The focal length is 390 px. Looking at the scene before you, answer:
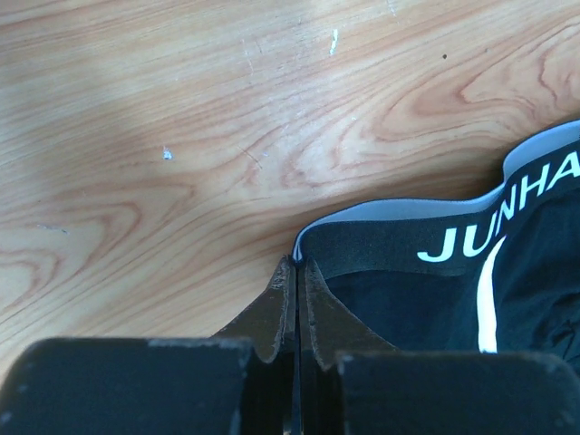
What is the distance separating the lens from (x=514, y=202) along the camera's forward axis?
17.7 cm

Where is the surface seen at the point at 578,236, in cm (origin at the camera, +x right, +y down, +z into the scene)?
(15.8, 1.0, 20.8)

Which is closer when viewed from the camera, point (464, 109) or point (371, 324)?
point (464, 109)

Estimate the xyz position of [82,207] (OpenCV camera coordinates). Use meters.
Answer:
(-0.064, -0.003, 0.122)

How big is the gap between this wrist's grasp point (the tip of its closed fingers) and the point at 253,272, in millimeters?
17

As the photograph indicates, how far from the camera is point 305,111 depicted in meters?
0.13

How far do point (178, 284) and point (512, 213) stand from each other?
153 millimetres

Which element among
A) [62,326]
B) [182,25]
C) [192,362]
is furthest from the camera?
[62,326]

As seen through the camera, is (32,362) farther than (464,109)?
No

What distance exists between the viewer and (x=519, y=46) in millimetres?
150

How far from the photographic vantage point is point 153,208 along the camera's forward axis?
0.13m

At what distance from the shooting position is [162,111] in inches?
4.67

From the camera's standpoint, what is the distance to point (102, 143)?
0.12 meters

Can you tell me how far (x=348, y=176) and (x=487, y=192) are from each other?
0.238 feet

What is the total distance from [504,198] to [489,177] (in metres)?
0.01

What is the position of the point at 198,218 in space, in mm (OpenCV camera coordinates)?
(-31, 0, 136)

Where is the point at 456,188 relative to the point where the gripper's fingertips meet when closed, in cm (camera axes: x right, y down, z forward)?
(6.9, -3.2, 1.9)

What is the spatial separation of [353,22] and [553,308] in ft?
0.67

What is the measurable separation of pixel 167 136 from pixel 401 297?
12.5cm

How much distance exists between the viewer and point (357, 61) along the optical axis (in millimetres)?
132

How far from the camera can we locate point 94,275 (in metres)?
0.13

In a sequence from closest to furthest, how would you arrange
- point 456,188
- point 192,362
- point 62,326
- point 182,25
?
1. point 192,362
2. point 182,25
3. point 62,326
4. point 456,188

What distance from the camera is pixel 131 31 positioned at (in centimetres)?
10.8

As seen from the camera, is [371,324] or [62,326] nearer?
[62,326]

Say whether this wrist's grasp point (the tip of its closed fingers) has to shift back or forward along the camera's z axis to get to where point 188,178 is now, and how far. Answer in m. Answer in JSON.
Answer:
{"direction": "back", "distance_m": 0.020}

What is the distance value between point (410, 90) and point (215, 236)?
0.291ft

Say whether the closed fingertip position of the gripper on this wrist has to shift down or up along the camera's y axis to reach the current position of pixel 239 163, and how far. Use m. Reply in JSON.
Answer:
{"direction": "up", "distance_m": 0.037}
